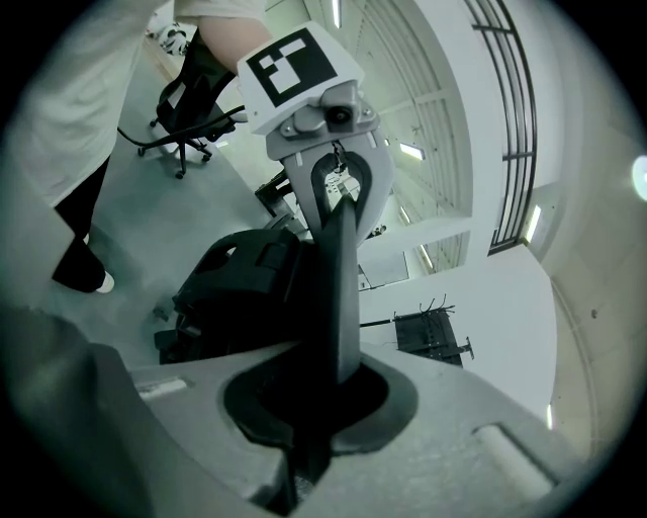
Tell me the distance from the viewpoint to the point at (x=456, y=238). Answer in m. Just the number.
2.352

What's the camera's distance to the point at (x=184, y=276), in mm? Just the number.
642

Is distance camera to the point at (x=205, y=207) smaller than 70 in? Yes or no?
Yes

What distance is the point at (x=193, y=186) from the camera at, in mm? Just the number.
853

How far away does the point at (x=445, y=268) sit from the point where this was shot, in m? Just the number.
3.142

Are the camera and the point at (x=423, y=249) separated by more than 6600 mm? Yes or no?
No

